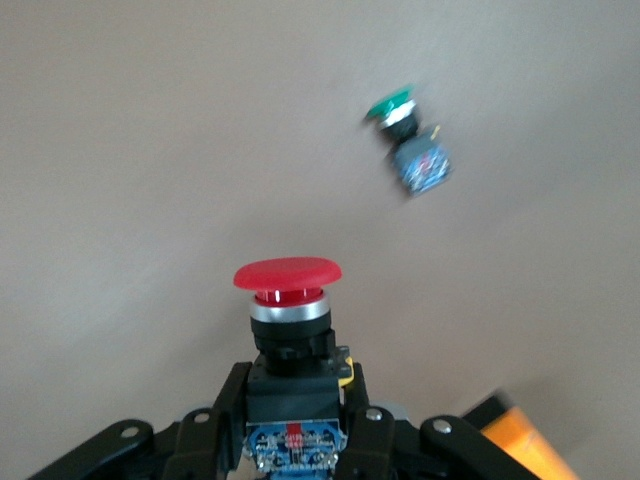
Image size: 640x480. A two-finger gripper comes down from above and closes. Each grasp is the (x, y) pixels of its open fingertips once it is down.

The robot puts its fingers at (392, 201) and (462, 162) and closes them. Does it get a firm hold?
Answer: Yes

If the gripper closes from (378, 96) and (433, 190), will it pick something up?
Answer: Yes

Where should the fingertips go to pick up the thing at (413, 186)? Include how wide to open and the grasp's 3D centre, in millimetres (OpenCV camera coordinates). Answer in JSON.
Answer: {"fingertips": [[376, 160], [441, 123]], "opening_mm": 61, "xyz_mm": [72, -82, 321]}

